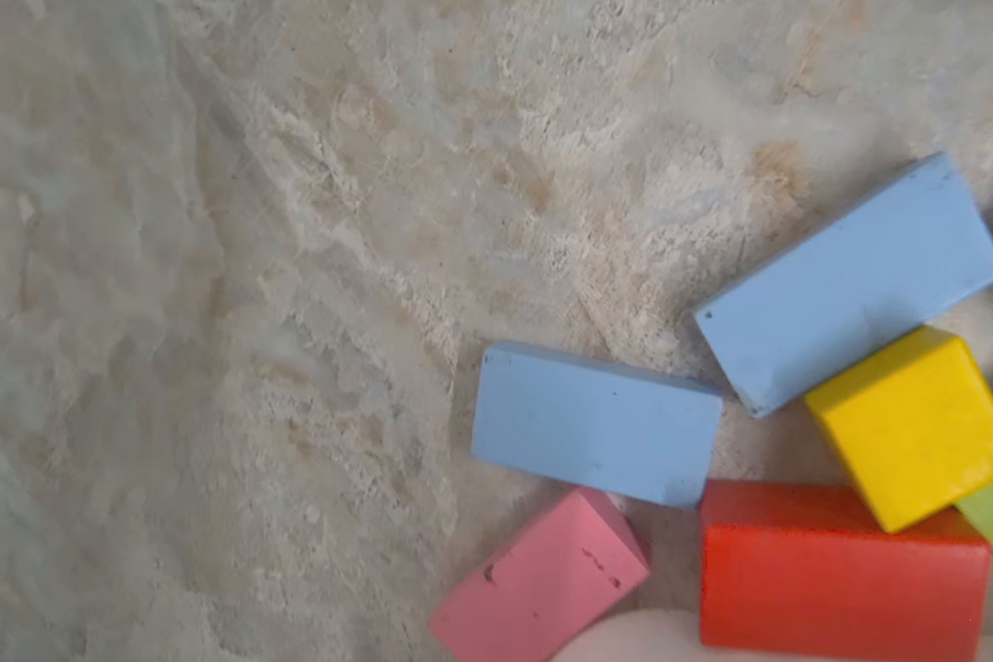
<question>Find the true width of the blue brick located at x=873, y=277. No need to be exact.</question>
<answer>Roughly 0.03m.</answer>
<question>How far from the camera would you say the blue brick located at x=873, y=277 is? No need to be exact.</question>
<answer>Roughly 0.13m.</answer>
